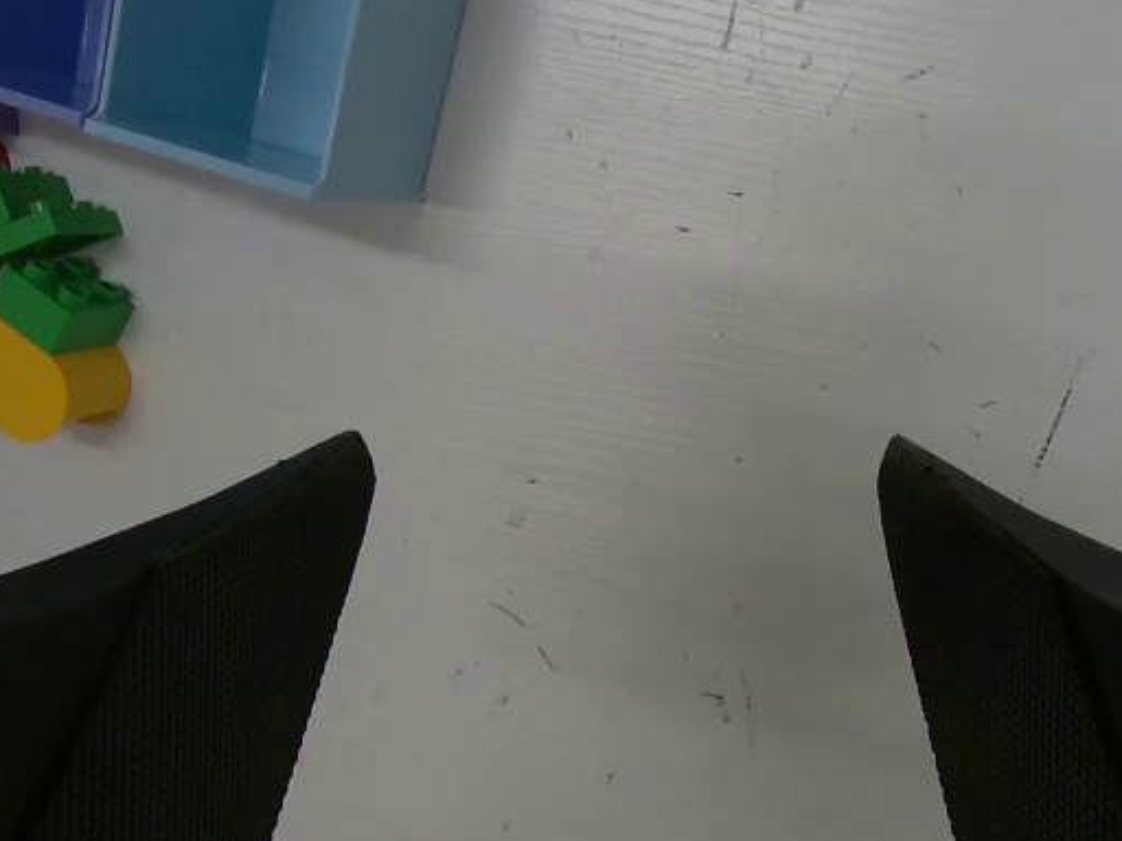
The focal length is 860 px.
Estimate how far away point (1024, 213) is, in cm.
28.3
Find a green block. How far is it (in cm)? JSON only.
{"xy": [55, 301], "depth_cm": 30.9}
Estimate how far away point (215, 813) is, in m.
0.099
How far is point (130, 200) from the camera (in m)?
0.331
